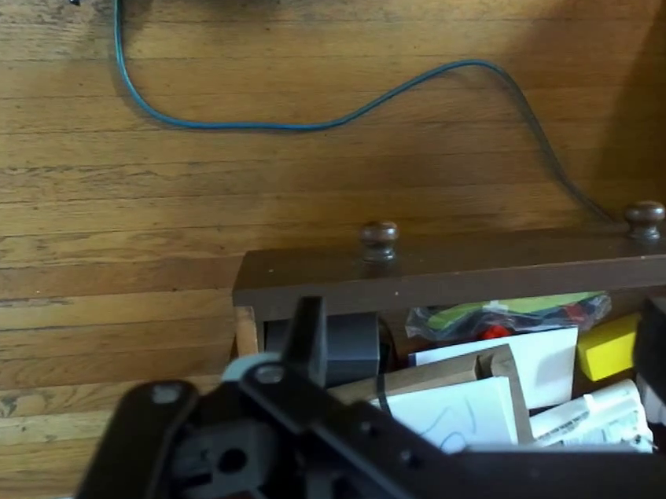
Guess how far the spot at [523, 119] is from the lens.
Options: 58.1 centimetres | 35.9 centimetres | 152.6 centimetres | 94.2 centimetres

94.2 centimetres

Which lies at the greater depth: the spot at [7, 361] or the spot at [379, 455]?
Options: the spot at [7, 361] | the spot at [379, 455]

the spot at [7, 361]

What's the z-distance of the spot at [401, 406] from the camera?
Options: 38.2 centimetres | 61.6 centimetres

38.2 centimetres

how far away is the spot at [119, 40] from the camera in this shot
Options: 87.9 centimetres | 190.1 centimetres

87.9 centimetres

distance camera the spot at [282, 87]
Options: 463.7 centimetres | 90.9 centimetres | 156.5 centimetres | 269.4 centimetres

90.9 centimetres

